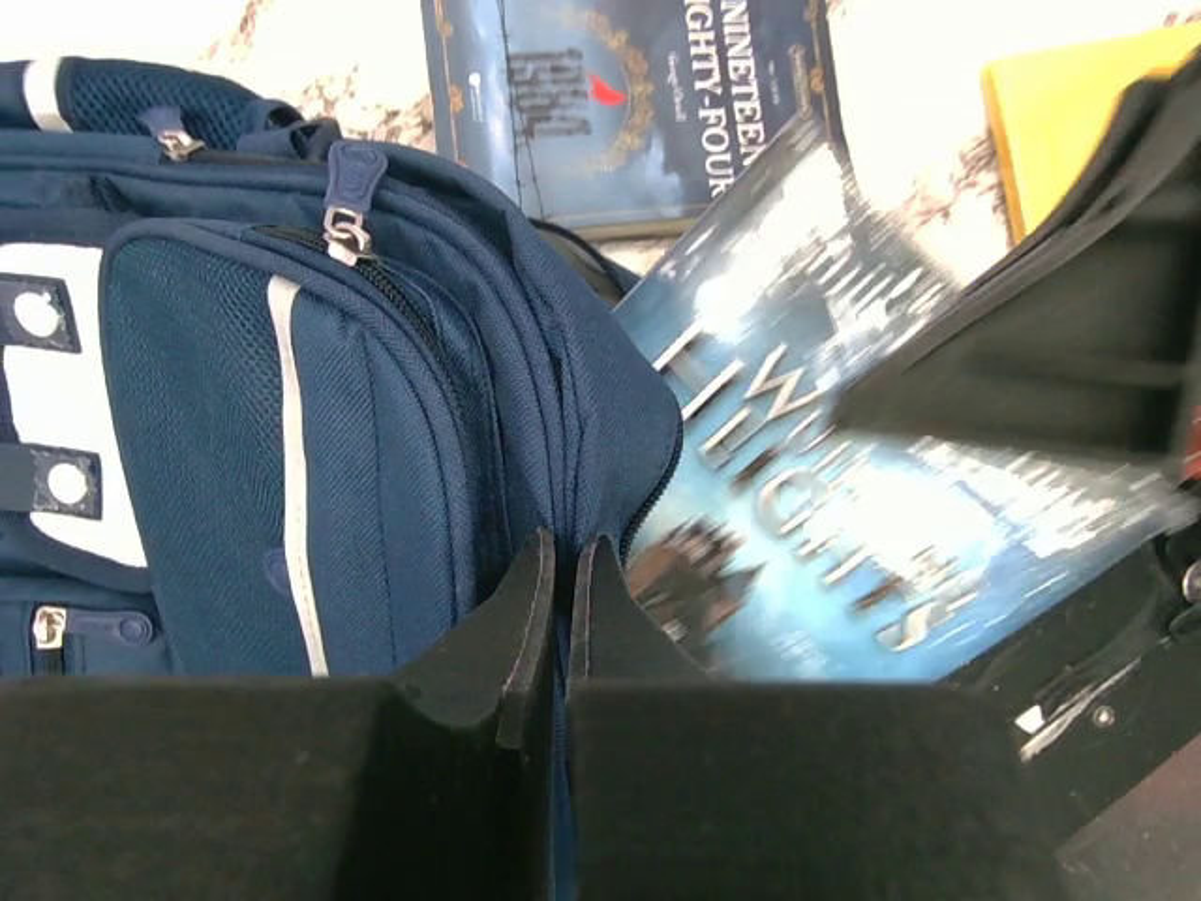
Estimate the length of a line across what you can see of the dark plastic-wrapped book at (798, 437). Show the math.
Actual size: about 14.8 cm
Opposite edges: (643, 280), (999, 641)
Size in the image = sqrt((999 - 643)^2 + (641 - 280)^2) = 507 px
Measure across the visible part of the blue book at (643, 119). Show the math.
Actual size: about 20.5 cm
Opposite edges: (436, 119), (837, 119)
Size in the image = 837 - 436 = 401 px
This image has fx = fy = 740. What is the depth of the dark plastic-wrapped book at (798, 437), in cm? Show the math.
Distance = focal length * actual size / size in the image = 740 * 14.8 / 507 = 21.6 cm
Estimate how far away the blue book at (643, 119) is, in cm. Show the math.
Distance = focal length * actual size / size in the image = 740 * 20.5 / 401 = 37.8 cm
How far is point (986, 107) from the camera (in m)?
0.41
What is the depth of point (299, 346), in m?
0.15
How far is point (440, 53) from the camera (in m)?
0.36
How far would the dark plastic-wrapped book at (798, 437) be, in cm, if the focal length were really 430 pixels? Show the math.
Distance = focal length * actual size / size in the image = 430 * 14.8 / 507 = 12.6 cm
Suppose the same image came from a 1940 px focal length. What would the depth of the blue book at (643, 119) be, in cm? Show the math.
Distance = focal length * actual size / size in the image = 1940 * 20.5 / 401 = 99.2 cm
